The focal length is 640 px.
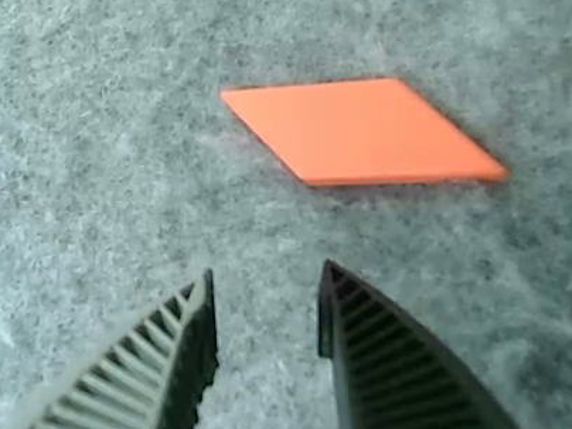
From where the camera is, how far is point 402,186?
0.497ft

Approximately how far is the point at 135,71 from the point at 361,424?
0.425 feet

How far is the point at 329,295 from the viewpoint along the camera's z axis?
0.113 meters

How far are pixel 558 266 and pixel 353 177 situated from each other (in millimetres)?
48

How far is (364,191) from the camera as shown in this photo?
0.154 m

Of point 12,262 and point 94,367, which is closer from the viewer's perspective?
point 94,367

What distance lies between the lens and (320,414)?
0.494ft

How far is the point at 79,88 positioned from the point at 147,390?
0.118 metres

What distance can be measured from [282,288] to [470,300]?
4.4cm

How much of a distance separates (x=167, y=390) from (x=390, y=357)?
0.108 feet

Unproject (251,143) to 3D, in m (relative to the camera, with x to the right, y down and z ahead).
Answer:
(-0.009, -0.018, 0.166)

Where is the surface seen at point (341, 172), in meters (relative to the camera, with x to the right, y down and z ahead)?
(0.013, -0.010, 0.149)

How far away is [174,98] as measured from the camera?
175 millimetres

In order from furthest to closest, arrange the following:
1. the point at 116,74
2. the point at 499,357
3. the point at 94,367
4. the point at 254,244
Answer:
the point at 116,74, the point at 254,244, the point at 499,357, the point at 94,367

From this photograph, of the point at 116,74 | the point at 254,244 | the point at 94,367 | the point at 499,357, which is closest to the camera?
the point at 94,367

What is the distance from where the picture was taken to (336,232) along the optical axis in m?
0.155

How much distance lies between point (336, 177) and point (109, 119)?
0.235 ft

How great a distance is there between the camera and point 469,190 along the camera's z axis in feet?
0.482

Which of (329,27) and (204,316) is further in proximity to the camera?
(329,27)

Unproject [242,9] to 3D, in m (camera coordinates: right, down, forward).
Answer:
(-0.012, -0.056, 0.172)

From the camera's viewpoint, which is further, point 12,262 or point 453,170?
point 12,262

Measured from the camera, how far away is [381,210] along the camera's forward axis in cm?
15.3

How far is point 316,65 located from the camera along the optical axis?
163 mm
